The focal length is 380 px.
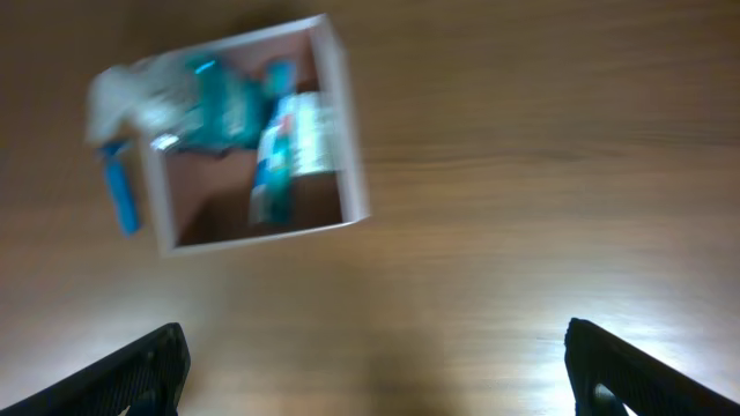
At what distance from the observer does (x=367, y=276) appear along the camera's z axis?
0.439 m

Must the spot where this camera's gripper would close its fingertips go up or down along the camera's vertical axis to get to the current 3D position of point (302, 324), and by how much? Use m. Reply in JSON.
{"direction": "down", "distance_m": 0.107}

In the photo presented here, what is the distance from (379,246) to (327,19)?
0.885 ft

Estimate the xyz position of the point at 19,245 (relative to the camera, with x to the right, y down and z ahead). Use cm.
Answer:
(-47.3, 5.3, 50.6)

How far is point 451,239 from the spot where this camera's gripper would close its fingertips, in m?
0.341

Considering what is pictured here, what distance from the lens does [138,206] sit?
1.567 feet

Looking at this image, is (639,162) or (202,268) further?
(202,268)

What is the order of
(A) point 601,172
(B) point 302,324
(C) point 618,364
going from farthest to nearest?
(B) point 302,324
(A) point 601,172
(C) point 618,364

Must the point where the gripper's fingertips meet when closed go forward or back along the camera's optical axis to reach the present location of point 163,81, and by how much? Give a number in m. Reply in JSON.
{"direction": "forward", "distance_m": 0.180}

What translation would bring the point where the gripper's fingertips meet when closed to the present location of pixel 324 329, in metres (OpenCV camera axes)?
(-0.050, 0.113, 0.355)

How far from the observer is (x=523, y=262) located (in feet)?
1.352

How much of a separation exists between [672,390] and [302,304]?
1.377 feet

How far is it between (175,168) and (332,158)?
16.8cm

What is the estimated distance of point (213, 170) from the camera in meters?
0.460

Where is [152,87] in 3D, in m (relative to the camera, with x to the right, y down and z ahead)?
(-0.161, -0.090, 0.279)

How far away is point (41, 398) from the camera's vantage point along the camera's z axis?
0.200ft

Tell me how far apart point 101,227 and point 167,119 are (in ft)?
0.868

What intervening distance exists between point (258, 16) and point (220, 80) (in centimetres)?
16.5

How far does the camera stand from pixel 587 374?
0.276 feet

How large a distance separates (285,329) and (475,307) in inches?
8.98

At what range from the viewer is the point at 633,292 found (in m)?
0.397

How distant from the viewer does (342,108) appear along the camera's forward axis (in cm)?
37.9

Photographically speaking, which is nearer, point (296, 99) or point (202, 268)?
point (296, 99)

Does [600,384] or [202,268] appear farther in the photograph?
[202,268]

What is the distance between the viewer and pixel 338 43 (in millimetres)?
431

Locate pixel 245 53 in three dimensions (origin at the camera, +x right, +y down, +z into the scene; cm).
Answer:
(-12.4, -15.7, 38.2)

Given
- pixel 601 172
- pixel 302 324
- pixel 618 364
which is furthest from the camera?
pixel 302 324
